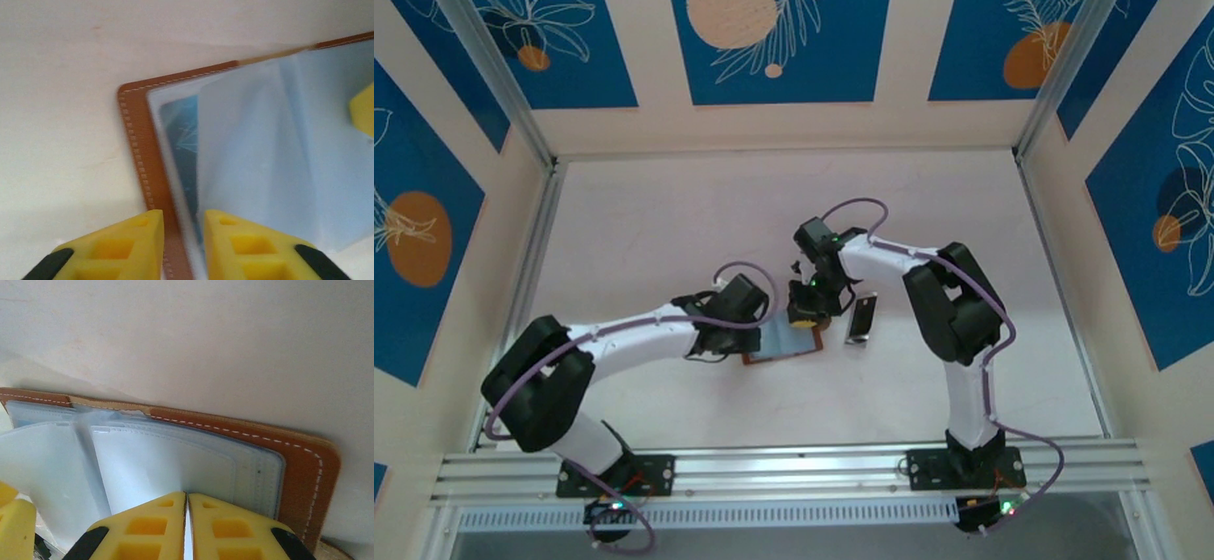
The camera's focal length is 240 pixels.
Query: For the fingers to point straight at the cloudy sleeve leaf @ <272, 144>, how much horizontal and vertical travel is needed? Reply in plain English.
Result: It needs 4.3 cm to the right and 1.5 cm up.
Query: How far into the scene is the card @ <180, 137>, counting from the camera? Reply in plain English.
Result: It's about 11.1 cm away.
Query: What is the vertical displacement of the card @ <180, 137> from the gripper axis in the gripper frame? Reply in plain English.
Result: Jog 2.1 cm up.
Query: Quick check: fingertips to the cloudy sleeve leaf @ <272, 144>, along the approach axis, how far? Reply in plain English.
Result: 3.5 cm from the fingertips.
